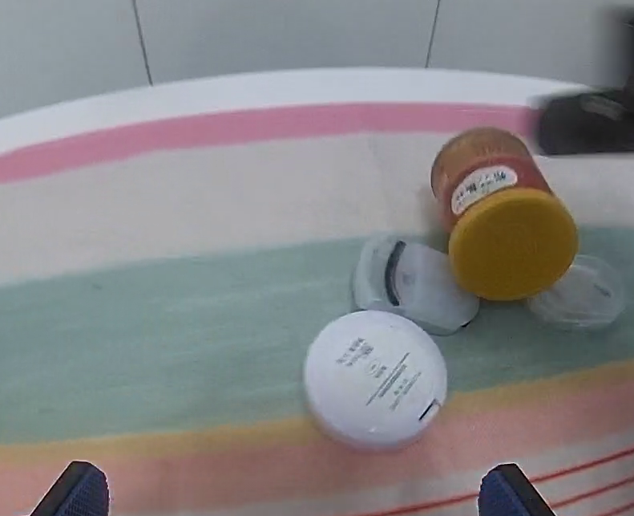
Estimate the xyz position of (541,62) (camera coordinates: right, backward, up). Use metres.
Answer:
(0.409, -0.791, 0.370)

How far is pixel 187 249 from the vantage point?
23.2 cm

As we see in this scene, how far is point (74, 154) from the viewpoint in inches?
10.85

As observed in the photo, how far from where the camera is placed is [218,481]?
0.544ft

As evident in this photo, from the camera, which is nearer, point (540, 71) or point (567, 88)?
point (567, 88)

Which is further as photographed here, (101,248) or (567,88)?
(567,88)

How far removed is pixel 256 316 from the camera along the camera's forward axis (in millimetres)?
210

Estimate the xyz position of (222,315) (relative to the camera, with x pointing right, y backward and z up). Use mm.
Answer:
(-41, -210, -25)

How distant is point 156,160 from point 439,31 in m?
0.641

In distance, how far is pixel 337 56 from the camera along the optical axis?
2.525ft

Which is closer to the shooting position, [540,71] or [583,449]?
[583,449]

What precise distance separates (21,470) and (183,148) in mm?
194

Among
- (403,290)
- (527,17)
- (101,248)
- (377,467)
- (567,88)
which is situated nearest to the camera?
(377,467)

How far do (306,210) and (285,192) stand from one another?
0.054 ft

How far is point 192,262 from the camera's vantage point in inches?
8.92

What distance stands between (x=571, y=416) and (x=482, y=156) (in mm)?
119

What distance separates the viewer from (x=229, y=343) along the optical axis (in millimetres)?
201

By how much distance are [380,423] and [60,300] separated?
157 millimetres

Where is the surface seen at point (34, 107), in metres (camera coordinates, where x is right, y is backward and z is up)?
(-0.489, -0.745, 0.287)

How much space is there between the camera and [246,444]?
17.6 cm

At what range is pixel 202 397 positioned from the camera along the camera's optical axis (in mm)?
186

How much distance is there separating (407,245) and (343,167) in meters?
0.073

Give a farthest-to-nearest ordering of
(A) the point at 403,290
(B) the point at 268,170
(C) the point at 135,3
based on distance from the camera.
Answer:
(C) the point at 135,3, (B) the point at 268,170, (A) the point at 403,290
